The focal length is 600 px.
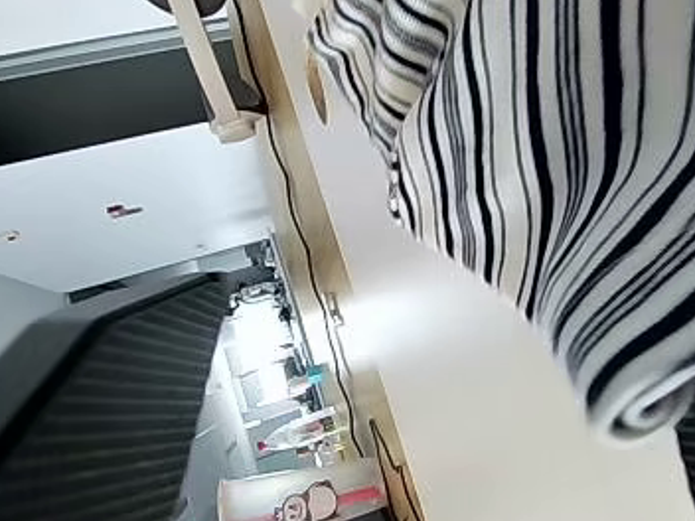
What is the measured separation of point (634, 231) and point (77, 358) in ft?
0.212

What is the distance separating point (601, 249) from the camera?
0.074m

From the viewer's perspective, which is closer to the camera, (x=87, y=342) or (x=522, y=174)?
(x=87, y=342)

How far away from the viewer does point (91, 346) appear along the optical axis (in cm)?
7.2

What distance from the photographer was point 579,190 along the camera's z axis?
79 mm

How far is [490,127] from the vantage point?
0.346ft

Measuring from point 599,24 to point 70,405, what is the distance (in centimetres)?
7.9

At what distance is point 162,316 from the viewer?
84 millimetres

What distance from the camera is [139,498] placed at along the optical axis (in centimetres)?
8.0

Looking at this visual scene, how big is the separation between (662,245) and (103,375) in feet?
0.214

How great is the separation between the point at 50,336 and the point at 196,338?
2.3 cm

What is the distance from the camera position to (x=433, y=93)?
0.122m

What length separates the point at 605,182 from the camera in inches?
2.89

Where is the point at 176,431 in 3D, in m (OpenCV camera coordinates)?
(-0.023, 0.024, 0.089)

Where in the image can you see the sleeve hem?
(622, 389)

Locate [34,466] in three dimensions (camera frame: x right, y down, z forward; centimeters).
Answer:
(-2.9, 2.0, 6.4)

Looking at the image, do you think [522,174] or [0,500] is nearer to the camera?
[0,500]
